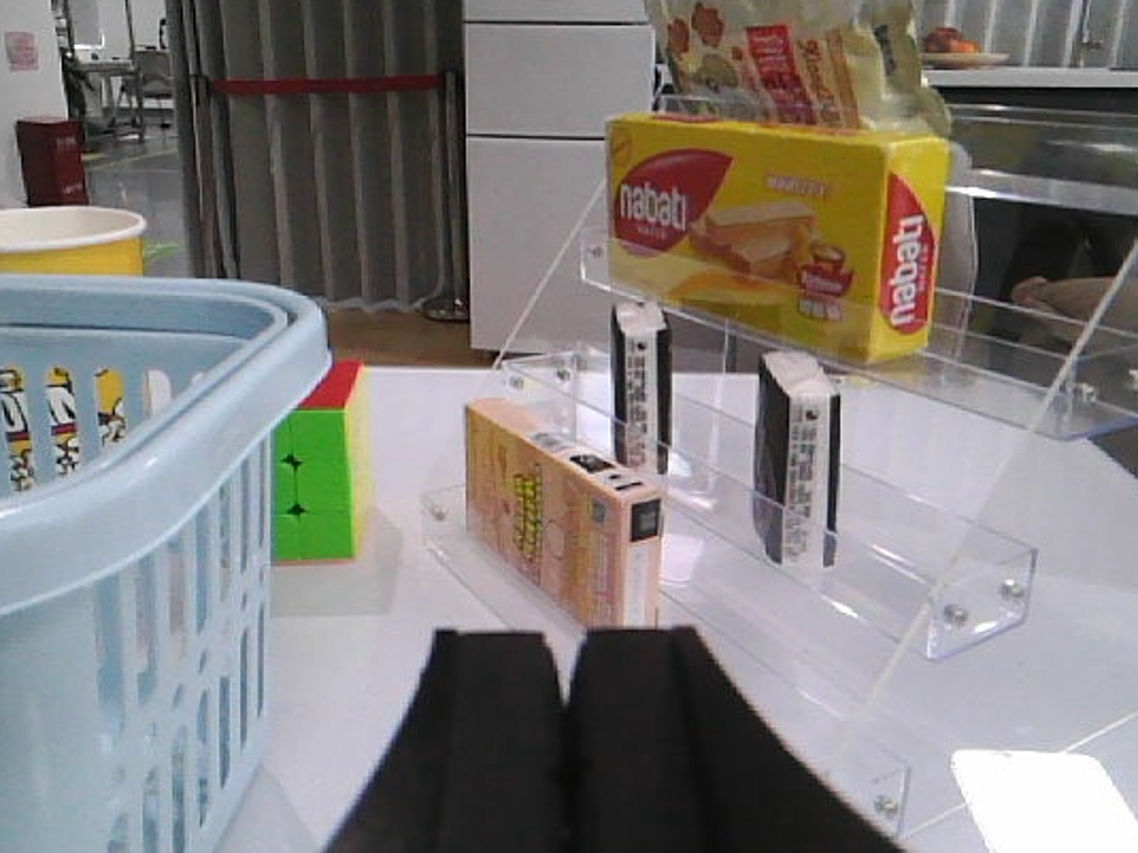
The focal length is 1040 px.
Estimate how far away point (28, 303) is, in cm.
39.9
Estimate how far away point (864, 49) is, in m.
0.465
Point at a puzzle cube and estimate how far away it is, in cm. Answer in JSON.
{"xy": [324, 475], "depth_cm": 56.6}
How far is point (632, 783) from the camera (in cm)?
9.0
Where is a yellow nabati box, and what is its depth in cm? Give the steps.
Position in the image: (796, 235)
Edges: (764, 330), (779, 126)
Span in pixels = sqrt((779 - 764)^2 + (330 - 126)^2) = 205 px
True span ≈ 9.2 cm
Depth = focal length * true span / span in pixels = 1040 * 9.2 / 205 = 46.7 cm
